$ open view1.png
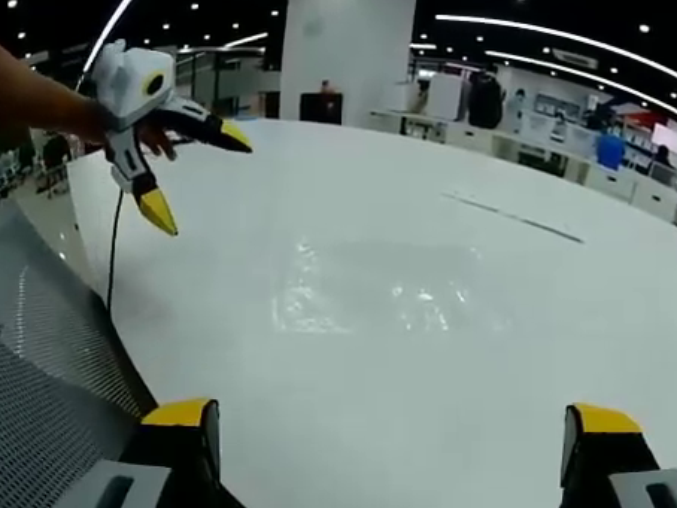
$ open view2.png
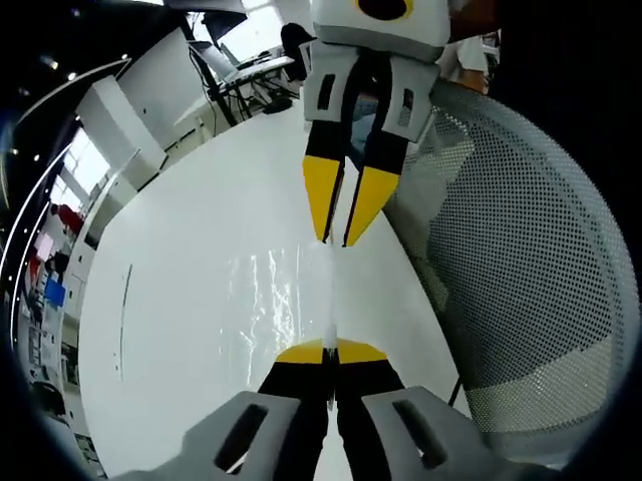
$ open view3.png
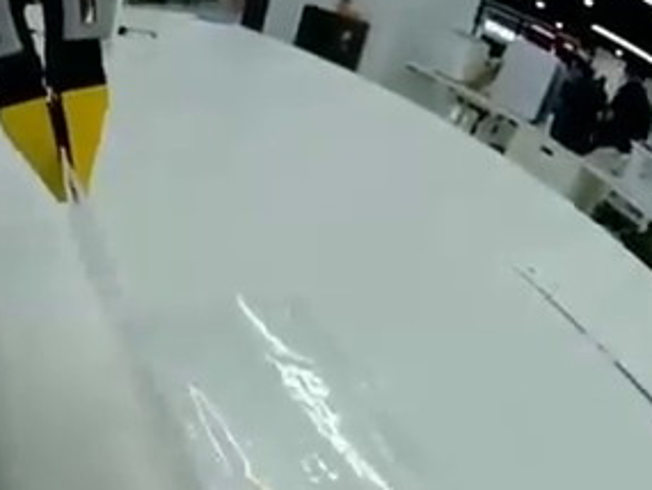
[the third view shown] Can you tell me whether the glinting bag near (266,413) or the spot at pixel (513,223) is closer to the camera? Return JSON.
{"result": "glinting bag near (266,413)"}
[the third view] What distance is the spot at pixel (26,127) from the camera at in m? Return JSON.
{"result_m": 0.162}
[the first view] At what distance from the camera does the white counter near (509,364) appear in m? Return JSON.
{"result_m": 0.227}
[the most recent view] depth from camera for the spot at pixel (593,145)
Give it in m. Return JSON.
{"result_m": 2.104}
